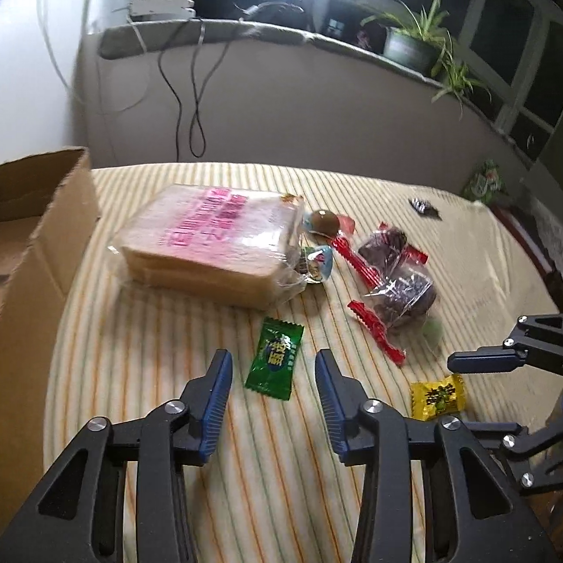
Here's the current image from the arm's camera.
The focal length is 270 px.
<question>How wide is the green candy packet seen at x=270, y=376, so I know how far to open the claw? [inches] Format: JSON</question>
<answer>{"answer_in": 0.9}</answer>
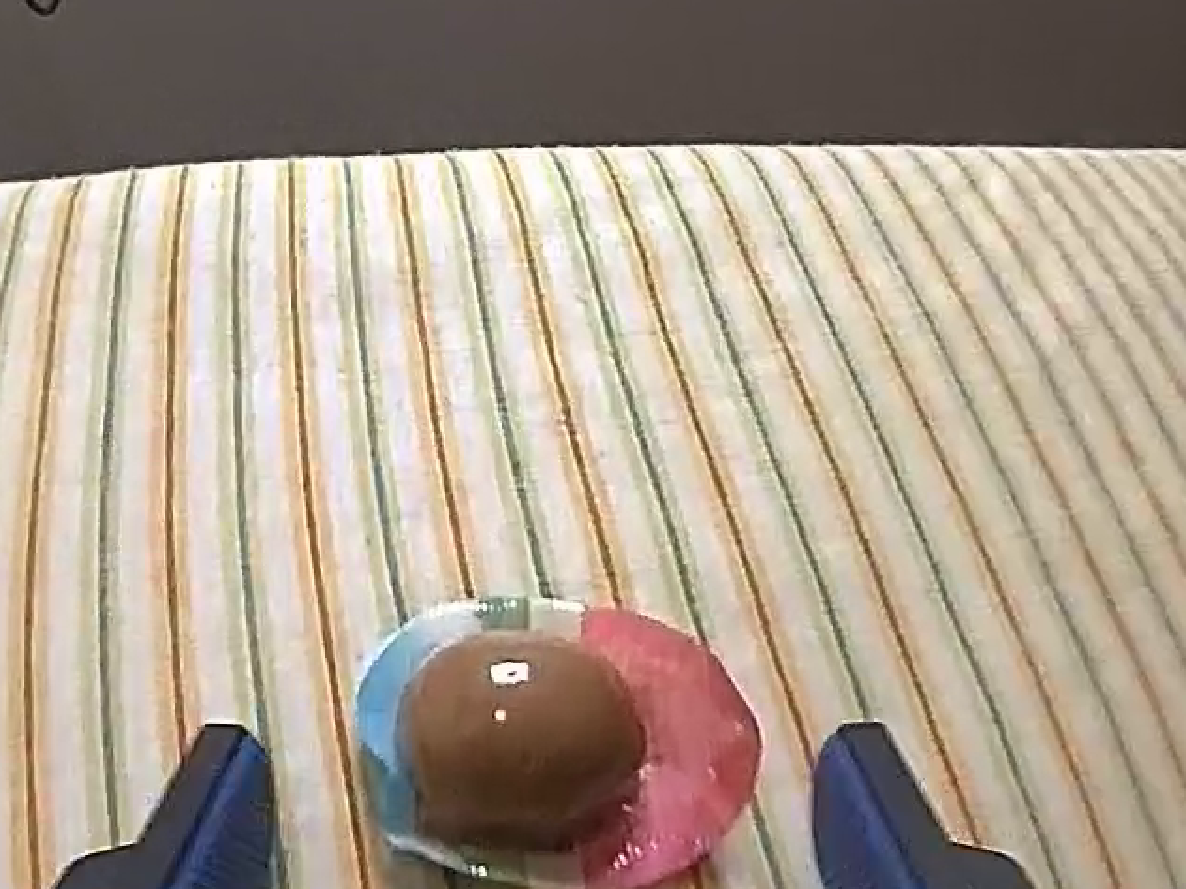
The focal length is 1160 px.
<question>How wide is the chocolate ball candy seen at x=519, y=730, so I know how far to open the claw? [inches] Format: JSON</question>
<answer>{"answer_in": 1.1}</answer>
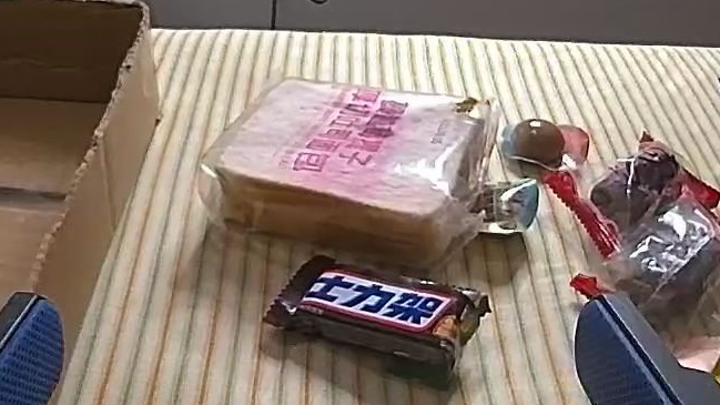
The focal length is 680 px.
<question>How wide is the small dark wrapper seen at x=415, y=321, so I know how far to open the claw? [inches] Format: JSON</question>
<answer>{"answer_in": 1.1}</answer>
